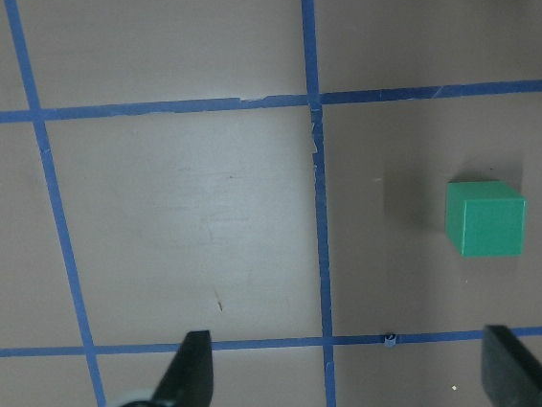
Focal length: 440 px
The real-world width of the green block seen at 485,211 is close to 6.4 centimeters.
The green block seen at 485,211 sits 34.9 centimeters from the camera.
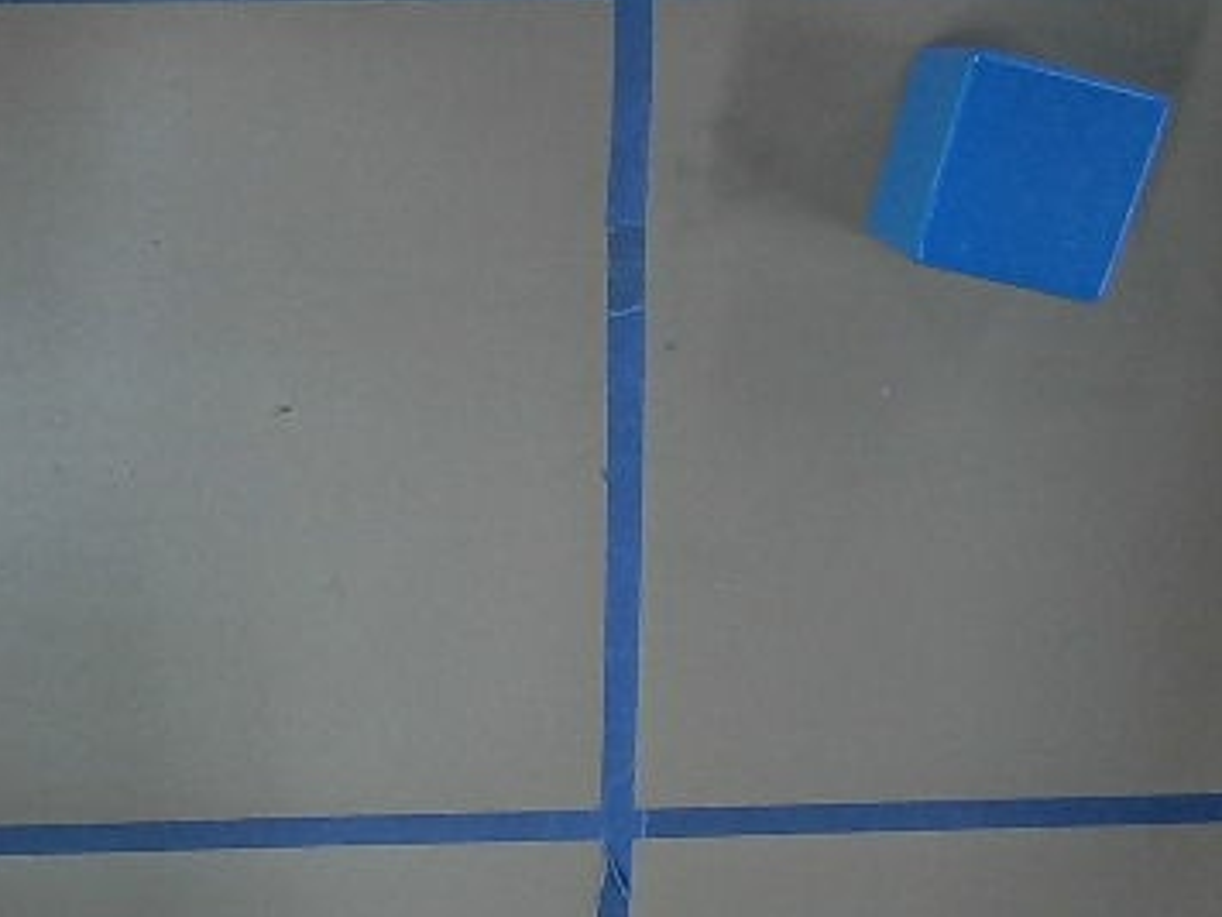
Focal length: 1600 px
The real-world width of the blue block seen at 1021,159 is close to 6.2 centimeters.
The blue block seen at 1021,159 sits 37.1 centimeters from the camera.
